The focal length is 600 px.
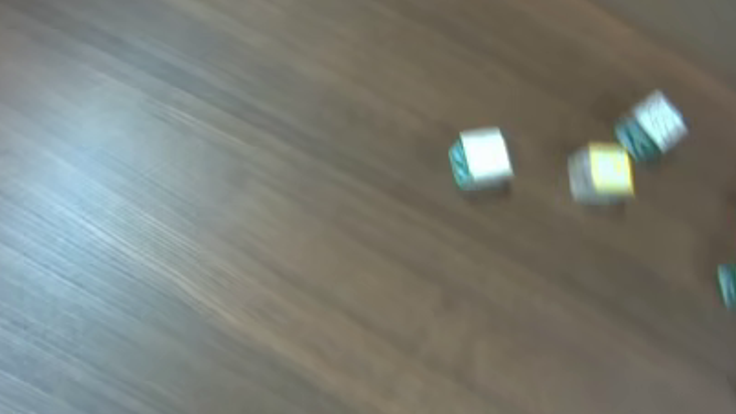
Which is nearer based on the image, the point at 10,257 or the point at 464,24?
the point at 10,257

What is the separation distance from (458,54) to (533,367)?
0.809 feet

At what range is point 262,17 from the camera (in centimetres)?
46.3

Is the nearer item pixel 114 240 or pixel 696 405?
pixel 114 240

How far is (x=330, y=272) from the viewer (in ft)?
1.364

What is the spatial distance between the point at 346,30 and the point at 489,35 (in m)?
0.117

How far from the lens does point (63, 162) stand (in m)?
0.400

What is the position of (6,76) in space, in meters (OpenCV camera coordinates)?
(-0.259, -0.094, 0.410)

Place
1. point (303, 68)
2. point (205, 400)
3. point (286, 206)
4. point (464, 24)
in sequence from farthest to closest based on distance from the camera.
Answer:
point (464, 24), point (303, 68), point (286, 206), point (205, 400)

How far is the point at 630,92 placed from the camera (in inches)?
19.98

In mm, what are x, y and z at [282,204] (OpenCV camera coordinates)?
(-61, -2, 423)

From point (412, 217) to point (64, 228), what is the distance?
0.244 m

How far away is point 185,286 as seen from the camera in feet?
1.289

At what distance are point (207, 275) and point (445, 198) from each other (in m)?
0.182

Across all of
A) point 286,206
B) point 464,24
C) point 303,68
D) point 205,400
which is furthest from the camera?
point 464,24

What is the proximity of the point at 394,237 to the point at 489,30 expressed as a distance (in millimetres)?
194

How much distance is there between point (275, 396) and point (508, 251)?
0.198 m

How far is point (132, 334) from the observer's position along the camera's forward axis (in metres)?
0.377

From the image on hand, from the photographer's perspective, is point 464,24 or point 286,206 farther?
point 464,24

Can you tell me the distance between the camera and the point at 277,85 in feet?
1.472

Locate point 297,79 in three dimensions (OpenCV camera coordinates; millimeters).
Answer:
(-54, -96, 453)

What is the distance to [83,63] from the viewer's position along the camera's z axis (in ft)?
1.390

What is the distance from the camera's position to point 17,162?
1.292 feet
